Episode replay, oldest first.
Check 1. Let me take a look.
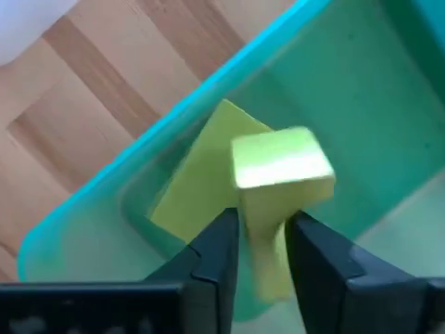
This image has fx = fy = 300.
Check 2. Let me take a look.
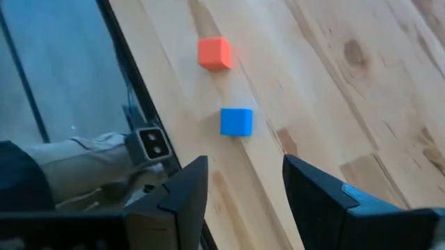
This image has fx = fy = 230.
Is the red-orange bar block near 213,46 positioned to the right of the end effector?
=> No
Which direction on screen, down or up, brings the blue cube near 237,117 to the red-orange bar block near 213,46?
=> Up
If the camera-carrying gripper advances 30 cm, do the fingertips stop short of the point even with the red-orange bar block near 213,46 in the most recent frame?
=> No
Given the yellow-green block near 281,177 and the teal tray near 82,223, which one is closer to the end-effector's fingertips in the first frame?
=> The yellow-green block
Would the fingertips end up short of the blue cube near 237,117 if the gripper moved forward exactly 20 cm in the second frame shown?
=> No
